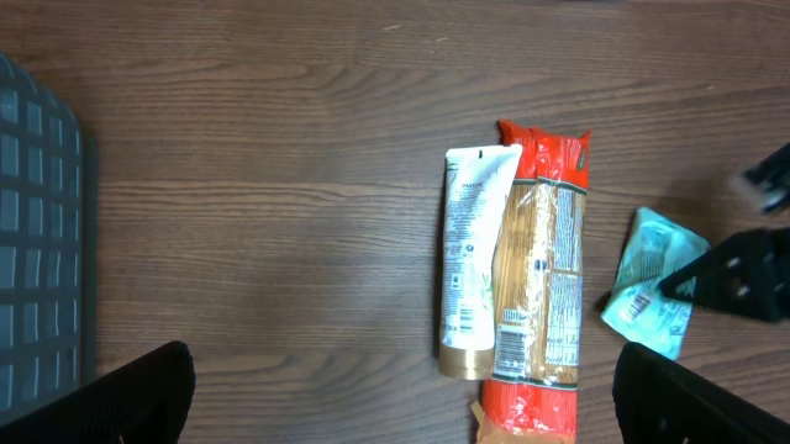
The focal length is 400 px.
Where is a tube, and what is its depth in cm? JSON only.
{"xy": [482, 167], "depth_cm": 37.3}
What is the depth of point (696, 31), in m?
0.450
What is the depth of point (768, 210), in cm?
31.1
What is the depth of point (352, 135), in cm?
39.9
